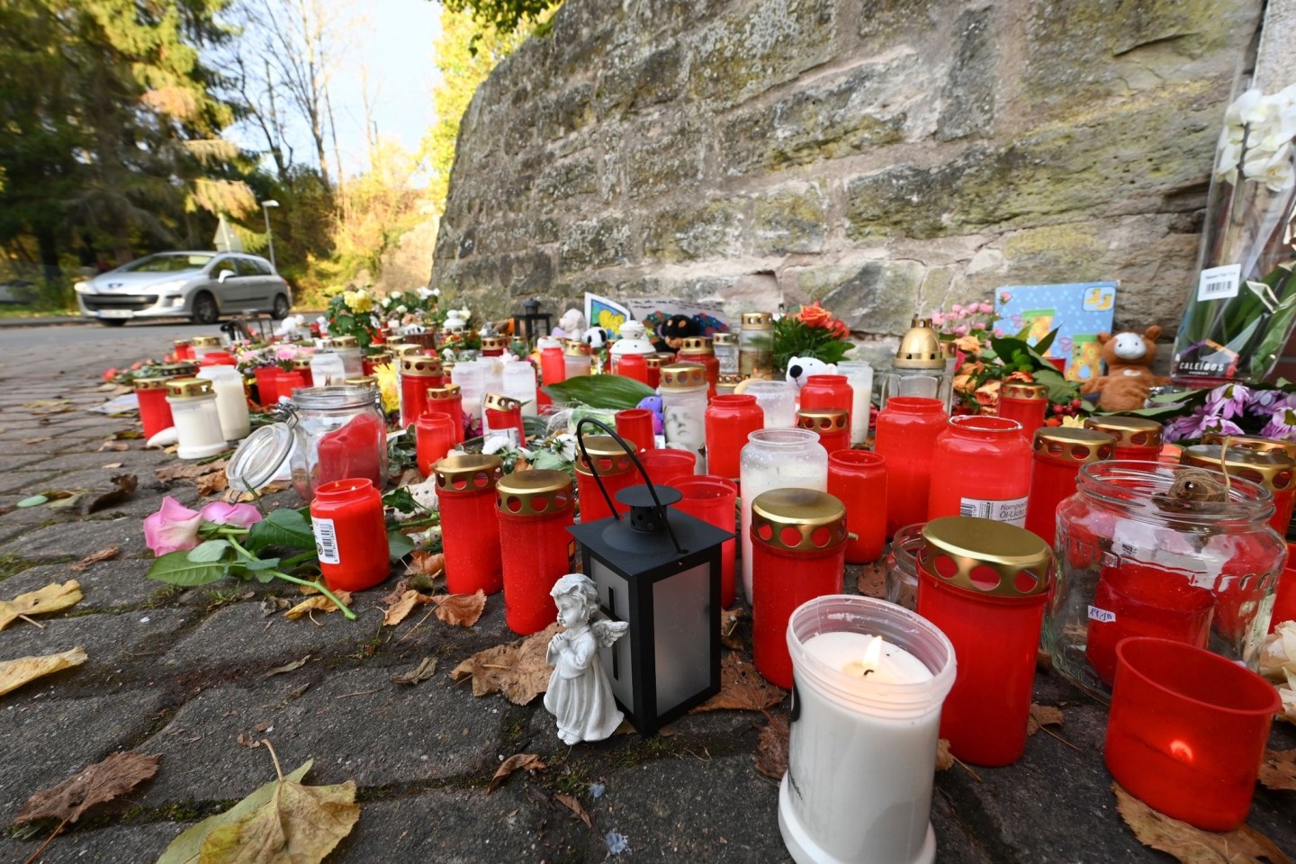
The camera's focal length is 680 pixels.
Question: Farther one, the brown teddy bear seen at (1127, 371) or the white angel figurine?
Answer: The brown teddy bear

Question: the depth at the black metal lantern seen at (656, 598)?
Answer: 38.8 cm

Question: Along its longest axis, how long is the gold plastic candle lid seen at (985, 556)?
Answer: 6.6 cm

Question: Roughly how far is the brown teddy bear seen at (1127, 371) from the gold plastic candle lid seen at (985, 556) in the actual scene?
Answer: 61.2 cm

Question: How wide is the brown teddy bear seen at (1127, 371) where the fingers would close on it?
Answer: 11.4 cm

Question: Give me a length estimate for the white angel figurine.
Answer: 9.5 cm

